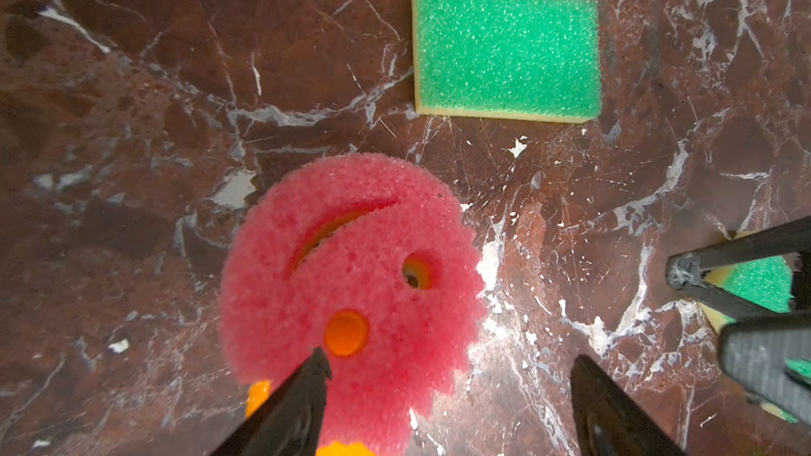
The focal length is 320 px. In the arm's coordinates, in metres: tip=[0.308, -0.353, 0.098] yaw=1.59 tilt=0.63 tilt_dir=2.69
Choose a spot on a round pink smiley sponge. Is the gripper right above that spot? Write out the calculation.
Round pink smiley sponge: at (350, 273)
Going straight down, the gripper lands at: (423, 338)
Error right in the picture ~ -0.028 m
Error up in the picture ~ 0.025 m
Picture right, in the arm's axes = (cos(yaw), sin(yaw)) = (cos(1.59), sin(1.59)) = (-0.019, 1.000)
Picture up, in the arm's axes = (-sin(yaw), cos(yaw)) = (-1.000, -0.019)
Move = error right * picture right + error up * picture up = -0.028 * (-0.019, 1.000) + 0.025 * (-1.000, -0.019) = (-0.024, -0.028) m
Target = tip + move = (0.308, -0.353) + (-0.024, -0.028) = (0.284, -0.381) m
Length of the move = sqrt((-0.024)**2 + (-0.028)**2) = 0.037 m
Lined up (within 0.02 m)? 0.037 >= 0.02, so no
